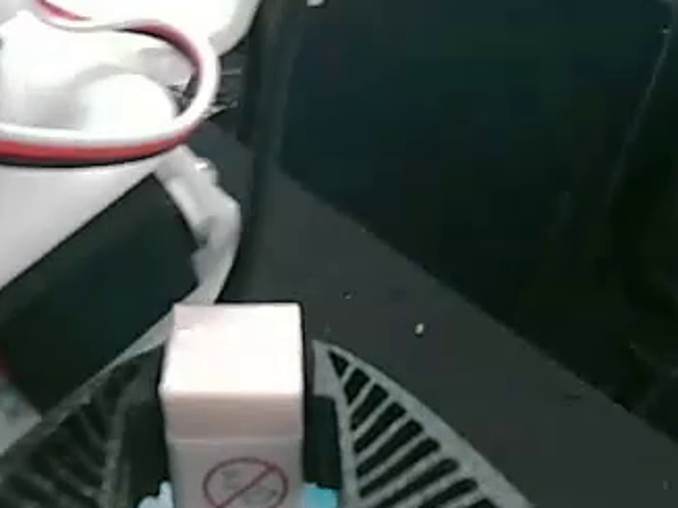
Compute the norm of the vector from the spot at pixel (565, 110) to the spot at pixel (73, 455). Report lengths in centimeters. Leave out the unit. 55.3
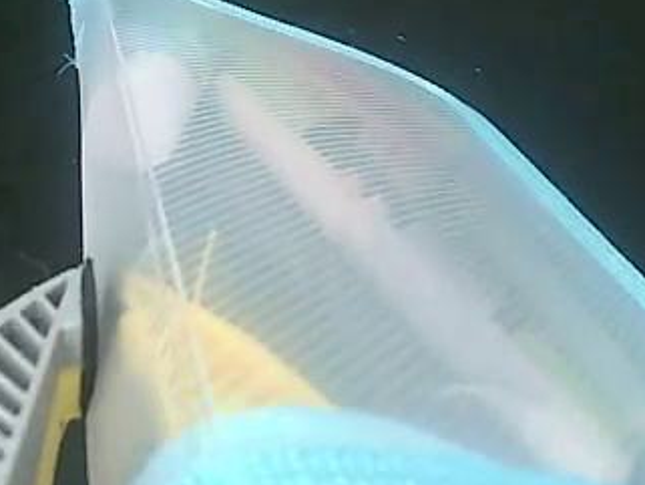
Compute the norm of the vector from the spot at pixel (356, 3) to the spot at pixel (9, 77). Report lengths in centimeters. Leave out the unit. 12.0
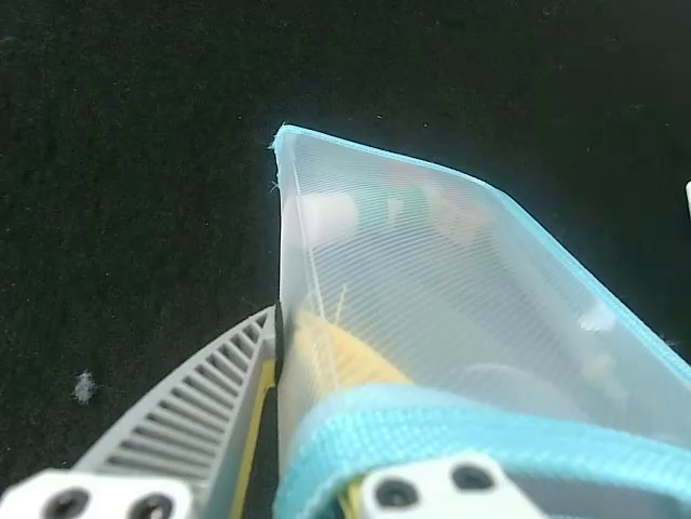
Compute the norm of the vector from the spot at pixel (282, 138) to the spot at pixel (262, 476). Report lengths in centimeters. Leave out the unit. 17.1
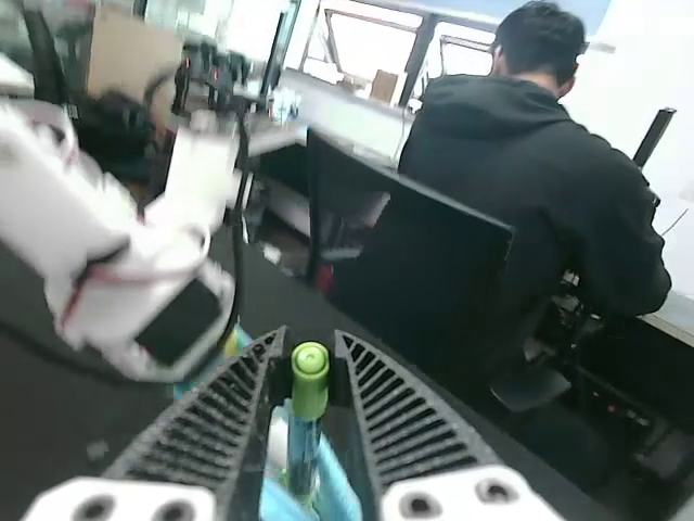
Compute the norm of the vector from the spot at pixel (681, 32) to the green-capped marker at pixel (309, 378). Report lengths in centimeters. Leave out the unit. 210.7
